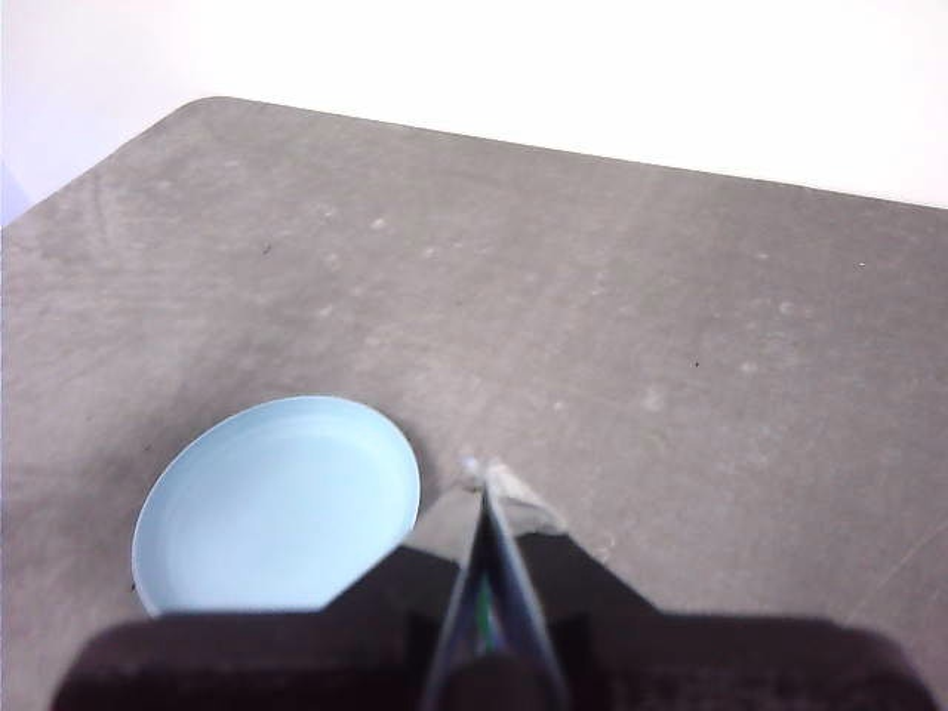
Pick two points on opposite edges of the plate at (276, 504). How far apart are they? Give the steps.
True span: about 19.9 cm
Edges: (140, 508), (419, 500)
Span in the image = sqrt((419 - 140)^2 + (508 - 500)^2) = 279 px
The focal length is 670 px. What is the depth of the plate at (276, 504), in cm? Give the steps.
Distance = focal length * true span / span in the image = 670 * 19.9 / 279 = 47.8 cm
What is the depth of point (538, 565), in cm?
9.0
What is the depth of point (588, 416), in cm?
52.9
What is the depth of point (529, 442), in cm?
51.8
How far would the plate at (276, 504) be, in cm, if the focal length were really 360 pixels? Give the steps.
Distance = focal length * true span / span in the image = 360 * 19.9 / 279 = 25.7 cm
